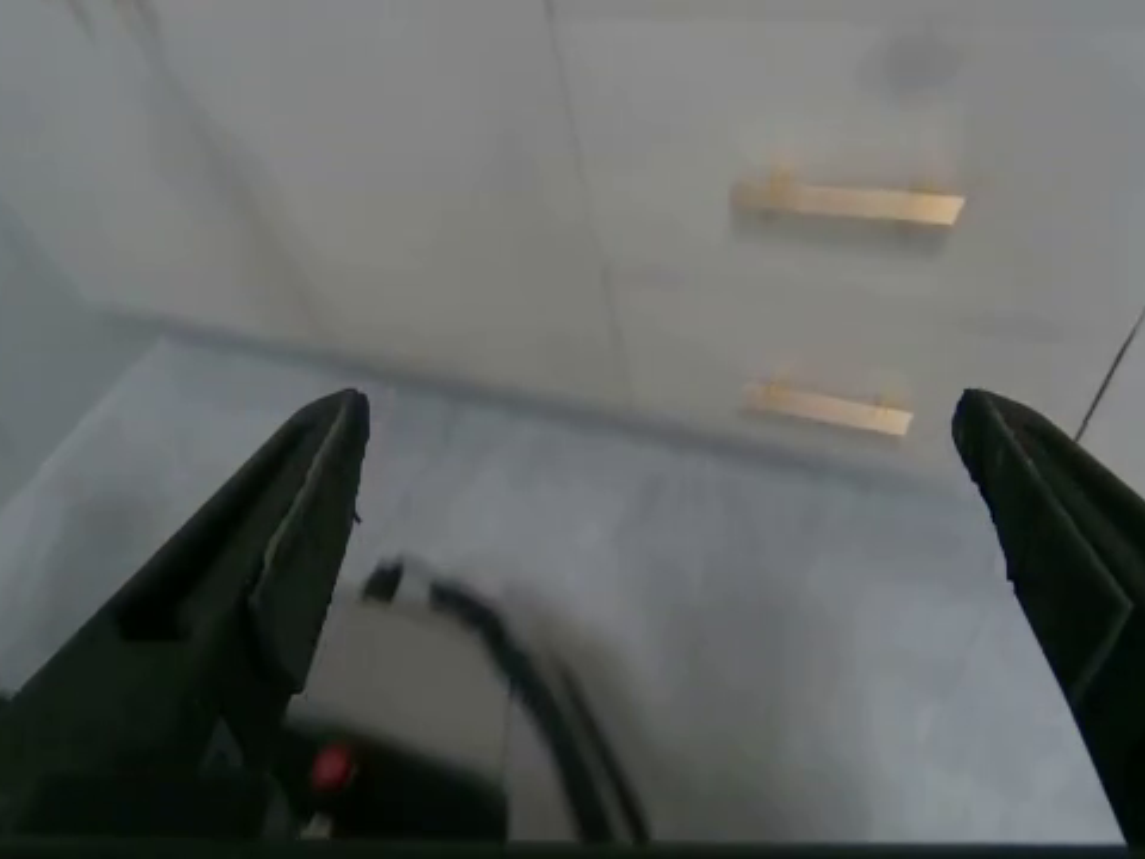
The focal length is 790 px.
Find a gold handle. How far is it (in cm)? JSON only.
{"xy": [781, 199], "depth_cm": 53.7}
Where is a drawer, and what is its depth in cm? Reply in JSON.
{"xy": [1055, 108], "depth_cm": 43.2}
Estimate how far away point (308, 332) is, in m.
0.96
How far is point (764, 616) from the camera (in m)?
0.78
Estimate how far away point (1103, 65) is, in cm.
40.7
